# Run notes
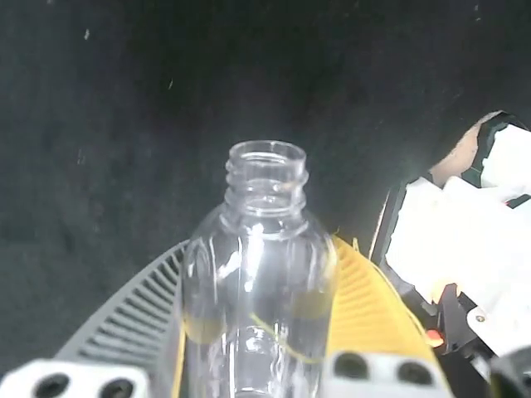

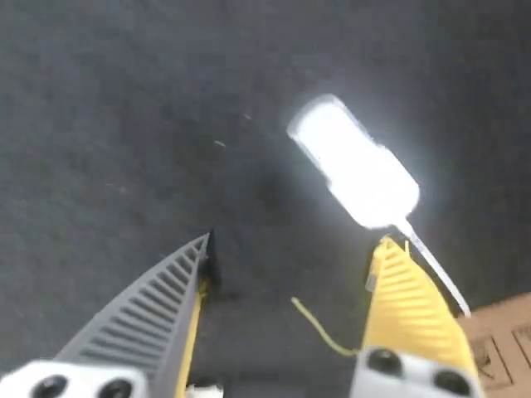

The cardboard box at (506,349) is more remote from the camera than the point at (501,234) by 28mm.
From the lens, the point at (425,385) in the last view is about 73mm away.
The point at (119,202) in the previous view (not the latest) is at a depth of 157mm.
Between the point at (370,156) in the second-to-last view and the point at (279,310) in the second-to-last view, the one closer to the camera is the point at (279,310) in the second-to-last view.
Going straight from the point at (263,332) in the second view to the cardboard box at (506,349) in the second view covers 114mm.
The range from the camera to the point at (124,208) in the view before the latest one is 159mm.
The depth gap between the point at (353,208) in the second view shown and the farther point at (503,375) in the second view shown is 28mm.
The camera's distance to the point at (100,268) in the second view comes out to 170mm.
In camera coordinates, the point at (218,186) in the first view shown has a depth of 164mm.
